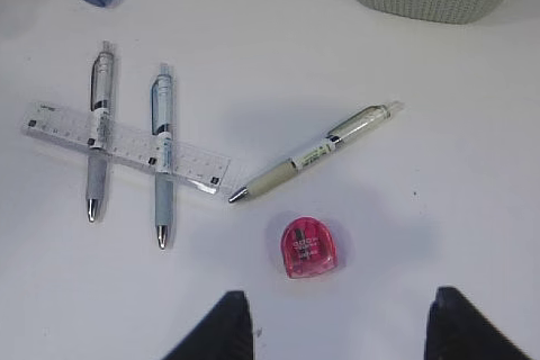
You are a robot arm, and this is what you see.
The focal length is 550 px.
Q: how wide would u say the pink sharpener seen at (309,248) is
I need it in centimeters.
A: Best guess: 3.7 cm.
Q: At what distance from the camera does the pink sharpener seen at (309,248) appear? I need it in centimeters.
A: Looks like 37.9 cm.
